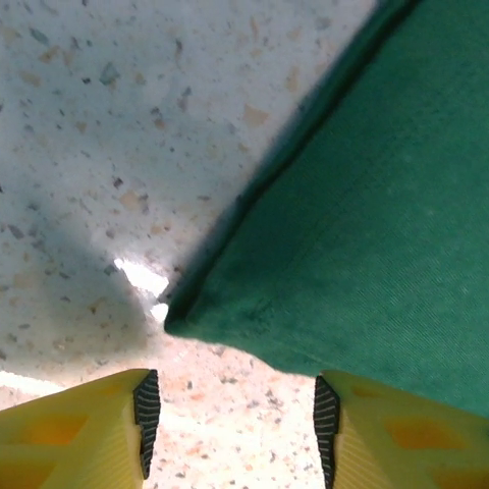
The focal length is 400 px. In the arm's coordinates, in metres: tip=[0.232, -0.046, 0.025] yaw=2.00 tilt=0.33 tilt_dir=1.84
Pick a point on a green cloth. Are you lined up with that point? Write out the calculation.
Green cloth: pixel (393, 260)
Where the gripper would land: (217, 347)
Error right in the picture ≈ 0.051 m
Error up in the picture ≈ 0.017 m
Picture right, in the arm's axes = (cos(yaw), sin(yaw)) = (cos(2.00), sin(2.00)) = (-0.416, 0.909)
Picture up, in the arm's axes = (-sin(yaw), cos(yaw)) = (-0.909, -0.416)
Move = error right × picture right + error up × picture up = 0.051 × (-0.416, 0.909) + 0.017 × (-0.909, -0.416) = (-0.037, 0.039) m
Goal = tip + move = (0.232, -0.046) + (-0.037, 0.039) = (0.195, -0.007) m
Length of the move = √((-0.037)² + 0.039²) = 0.054 m
Lined up (within 0.02 m)? 0.054 ≥ 0.02, so no
